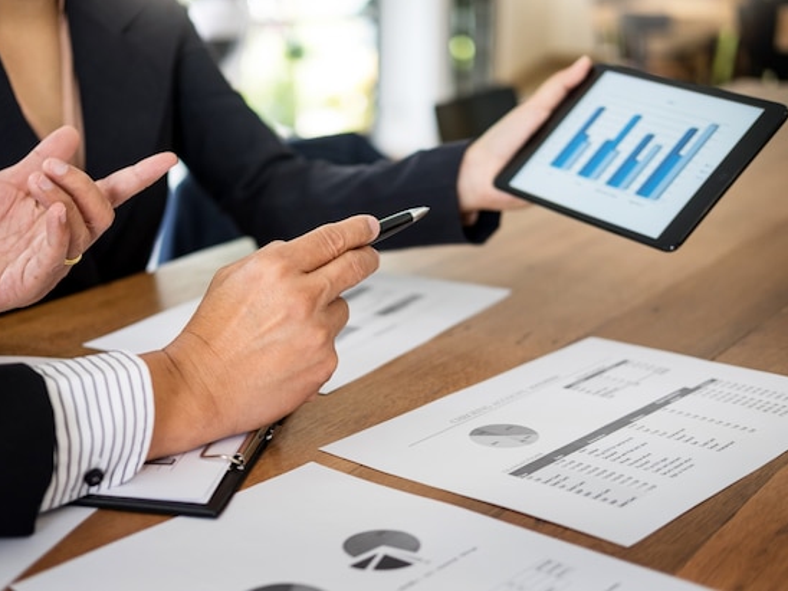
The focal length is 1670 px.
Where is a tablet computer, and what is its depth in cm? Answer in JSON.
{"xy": [642, 154], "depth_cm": 119.2}
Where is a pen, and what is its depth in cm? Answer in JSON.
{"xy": [399, 222], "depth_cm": 104.3}
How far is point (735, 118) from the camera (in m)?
1.17
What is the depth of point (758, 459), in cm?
96.3
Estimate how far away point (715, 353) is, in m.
1.13
